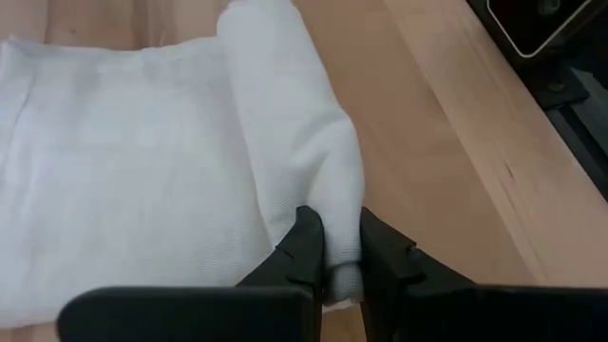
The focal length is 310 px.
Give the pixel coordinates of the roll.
<338, 205>
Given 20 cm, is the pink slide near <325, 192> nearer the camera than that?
not in view
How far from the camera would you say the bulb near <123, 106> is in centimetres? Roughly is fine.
not visible
